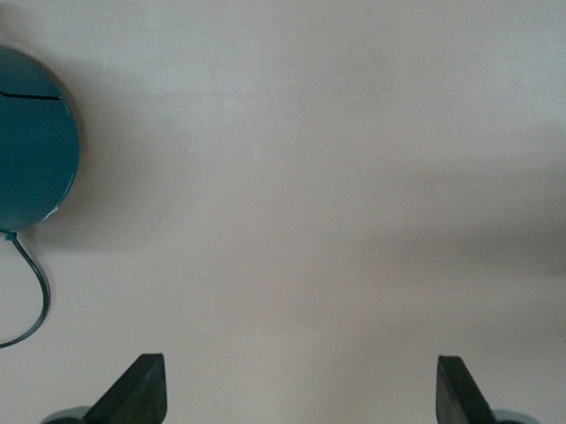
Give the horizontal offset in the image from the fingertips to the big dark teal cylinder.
left: 30.5 cm
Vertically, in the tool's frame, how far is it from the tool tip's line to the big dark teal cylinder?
up: 12.3 cm
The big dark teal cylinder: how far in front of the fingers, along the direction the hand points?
about 29.7 cm
